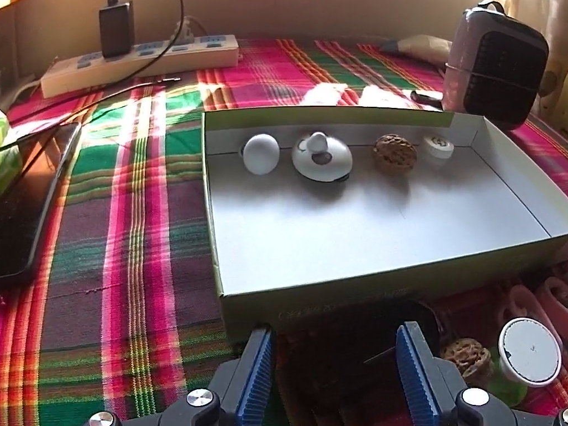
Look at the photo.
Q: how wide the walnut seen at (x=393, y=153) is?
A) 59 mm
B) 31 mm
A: B
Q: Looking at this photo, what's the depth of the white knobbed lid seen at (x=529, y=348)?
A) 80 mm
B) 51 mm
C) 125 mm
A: C
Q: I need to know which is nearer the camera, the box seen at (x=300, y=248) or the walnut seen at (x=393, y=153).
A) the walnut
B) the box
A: B
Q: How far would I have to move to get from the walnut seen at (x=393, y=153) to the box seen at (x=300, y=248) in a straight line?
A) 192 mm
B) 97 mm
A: B
